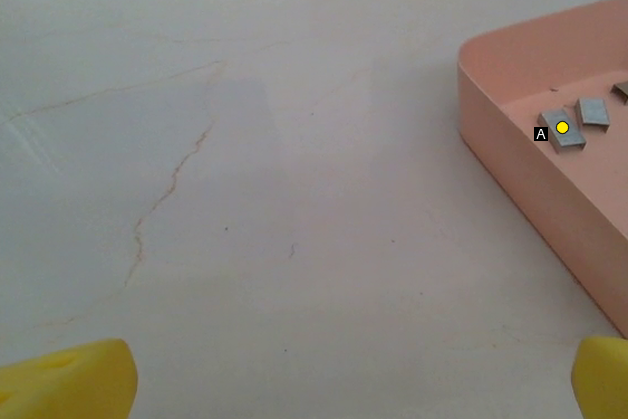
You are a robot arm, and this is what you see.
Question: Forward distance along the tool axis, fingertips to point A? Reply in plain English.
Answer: 137 mm more.

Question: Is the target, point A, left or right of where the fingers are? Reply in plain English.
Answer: Right.

